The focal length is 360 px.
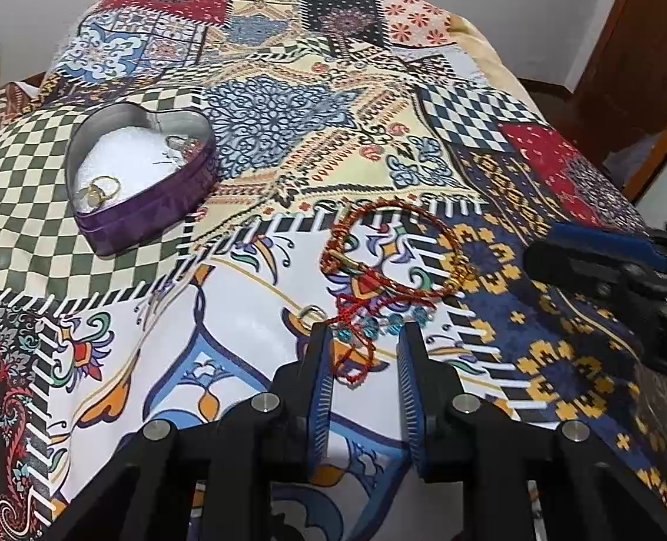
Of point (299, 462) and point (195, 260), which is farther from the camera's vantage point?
point (195, 260)

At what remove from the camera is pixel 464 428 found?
0.234ft

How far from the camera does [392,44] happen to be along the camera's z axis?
0.530 meters

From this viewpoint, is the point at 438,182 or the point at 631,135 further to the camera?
the point at 631,135

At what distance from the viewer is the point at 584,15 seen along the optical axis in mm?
1248

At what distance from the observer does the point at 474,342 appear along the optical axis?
13.3 centimetres

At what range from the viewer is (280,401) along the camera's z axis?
0.265 ft

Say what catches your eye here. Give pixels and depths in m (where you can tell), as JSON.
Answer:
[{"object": "red beaded bracelet", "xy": [396, 247]}, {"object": "heart-shaped tin", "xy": [146, 176], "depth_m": 0.183}, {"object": "quilt", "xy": [272, 123], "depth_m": 0.251}]

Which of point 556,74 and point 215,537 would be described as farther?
point 556,74

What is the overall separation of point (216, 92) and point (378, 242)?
19.1 centimetres

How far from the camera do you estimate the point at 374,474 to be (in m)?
0.097

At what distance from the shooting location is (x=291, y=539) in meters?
0.080

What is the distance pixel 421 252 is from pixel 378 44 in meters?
0.521

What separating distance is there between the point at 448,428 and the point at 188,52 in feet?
1.777

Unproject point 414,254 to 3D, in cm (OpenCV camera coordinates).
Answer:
(3.6, -0.7, 16.0)

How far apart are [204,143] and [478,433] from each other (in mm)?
196

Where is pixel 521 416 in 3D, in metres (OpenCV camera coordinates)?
(0.062, 0.051, 0.104)

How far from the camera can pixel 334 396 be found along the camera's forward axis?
116mm
